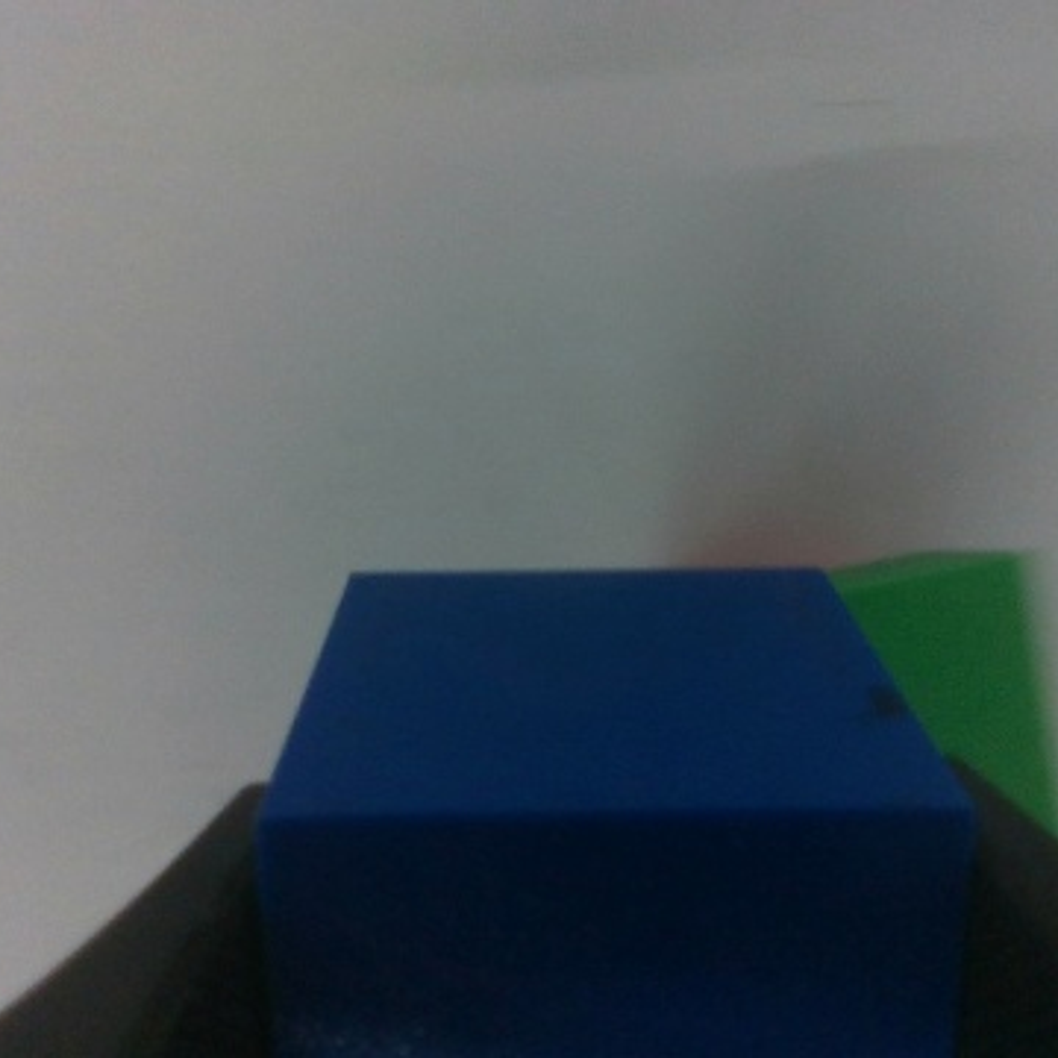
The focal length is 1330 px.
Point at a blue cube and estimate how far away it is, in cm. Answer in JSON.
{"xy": [618, 824], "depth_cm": 10.1}
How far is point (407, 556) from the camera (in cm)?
30.8
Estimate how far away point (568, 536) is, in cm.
31.2
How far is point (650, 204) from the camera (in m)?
0.313
